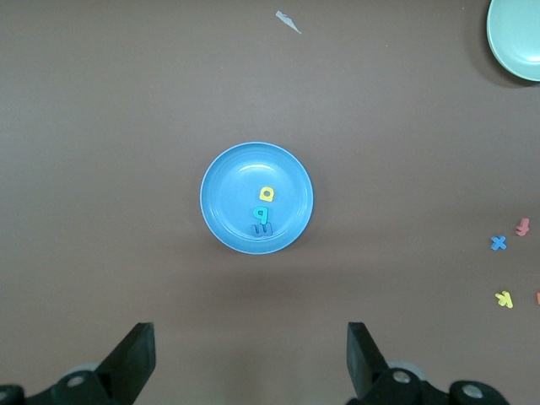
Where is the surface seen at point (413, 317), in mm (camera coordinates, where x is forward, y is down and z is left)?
(621, 213, -270)

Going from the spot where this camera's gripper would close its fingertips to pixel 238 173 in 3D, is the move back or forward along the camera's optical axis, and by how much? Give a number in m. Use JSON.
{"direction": "forward", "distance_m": 0.415}

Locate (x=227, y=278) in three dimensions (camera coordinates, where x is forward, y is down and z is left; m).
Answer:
(0.615, 0.135, 0.085)

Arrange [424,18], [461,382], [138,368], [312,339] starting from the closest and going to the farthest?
[461,382]
[138,368]
[424,18]
[312,339]

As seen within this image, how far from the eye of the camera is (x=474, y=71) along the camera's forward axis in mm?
558

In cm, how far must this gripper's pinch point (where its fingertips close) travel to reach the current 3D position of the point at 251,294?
46.7

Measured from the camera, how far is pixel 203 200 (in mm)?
571

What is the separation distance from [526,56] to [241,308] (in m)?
0.662

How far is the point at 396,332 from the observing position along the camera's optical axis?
0.625 metres

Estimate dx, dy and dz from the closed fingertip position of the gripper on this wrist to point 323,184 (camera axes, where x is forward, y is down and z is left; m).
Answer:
(0.424, -0.102, -0.102)

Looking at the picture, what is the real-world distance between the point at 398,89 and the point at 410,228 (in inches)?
9.78

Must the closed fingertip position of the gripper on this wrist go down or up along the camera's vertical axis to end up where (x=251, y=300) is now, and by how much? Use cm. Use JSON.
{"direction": "down", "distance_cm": 11.7}

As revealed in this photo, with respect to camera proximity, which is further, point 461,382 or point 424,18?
point 424,18

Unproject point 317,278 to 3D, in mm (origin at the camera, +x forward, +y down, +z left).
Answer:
(613, 136, -84)

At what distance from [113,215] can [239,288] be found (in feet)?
0.885

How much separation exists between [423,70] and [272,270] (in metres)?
0.443

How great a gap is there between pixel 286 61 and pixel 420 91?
0.239m

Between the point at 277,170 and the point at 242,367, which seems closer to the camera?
the point at 277,170

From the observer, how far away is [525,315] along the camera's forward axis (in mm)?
618

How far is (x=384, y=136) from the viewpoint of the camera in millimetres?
576

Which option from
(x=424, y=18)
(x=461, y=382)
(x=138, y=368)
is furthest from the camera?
(x=424, y=18)

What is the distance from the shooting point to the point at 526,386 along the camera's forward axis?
25.08 inches

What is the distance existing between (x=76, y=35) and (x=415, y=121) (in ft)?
1.991

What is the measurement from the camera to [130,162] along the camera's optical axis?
1.926ft

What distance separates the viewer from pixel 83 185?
0.594 meters

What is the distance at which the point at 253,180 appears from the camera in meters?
0.581
